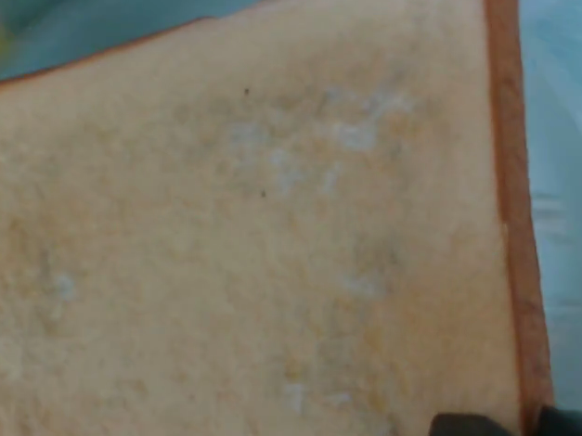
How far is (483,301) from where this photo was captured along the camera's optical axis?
0.13 m

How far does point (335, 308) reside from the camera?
0.14 meters

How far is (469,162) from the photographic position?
0.14 metres

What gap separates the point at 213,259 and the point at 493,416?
59 millimetres

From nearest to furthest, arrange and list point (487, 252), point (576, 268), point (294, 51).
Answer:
1. point (487, 252)
2. point (294, 51)
3. point (576, 268)

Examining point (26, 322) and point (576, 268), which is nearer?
point (26, 322)

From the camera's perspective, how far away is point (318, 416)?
0.463 ft

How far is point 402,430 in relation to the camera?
13.1 centimetres

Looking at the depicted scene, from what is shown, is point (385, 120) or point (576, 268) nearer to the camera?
point (385, 120)

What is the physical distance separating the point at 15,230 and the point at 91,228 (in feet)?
0.06

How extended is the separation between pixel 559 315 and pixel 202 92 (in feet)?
0.38

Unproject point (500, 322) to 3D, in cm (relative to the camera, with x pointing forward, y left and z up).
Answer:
(12.9, -3.1, -1.6)

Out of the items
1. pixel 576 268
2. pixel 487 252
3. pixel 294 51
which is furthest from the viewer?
pixel 576 268

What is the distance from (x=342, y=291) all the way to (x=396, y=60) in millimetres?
41

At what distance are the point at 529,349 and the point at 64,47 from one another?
0.516 ft

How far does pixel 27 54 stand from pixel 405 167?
132mm

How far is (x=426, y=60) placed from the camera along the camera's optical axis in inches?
5.76

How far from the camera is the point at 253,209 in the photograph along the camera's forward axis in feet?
0.51

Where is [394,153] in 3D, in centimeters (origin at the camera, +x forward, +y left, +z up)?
(14.6, -1.7, 1.1)

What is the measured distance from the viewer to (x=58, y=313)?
0.17 m

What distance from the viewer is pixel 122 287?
16.3 centimetres

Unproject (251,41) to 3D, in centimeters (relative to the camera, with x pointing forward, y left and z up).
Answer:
(16.0, 0.8, 3.3)

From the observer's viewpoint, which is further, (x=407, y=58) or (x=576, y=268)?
(x=576, y=268)
